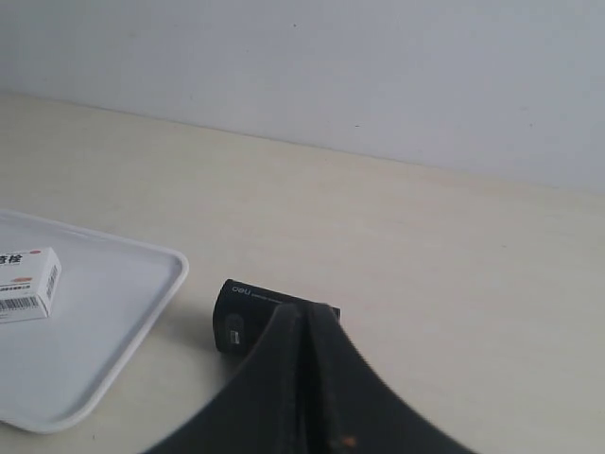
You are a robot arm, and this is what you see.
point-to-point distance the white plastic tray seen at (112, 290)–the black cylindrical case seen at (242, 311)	16.0 centimeters
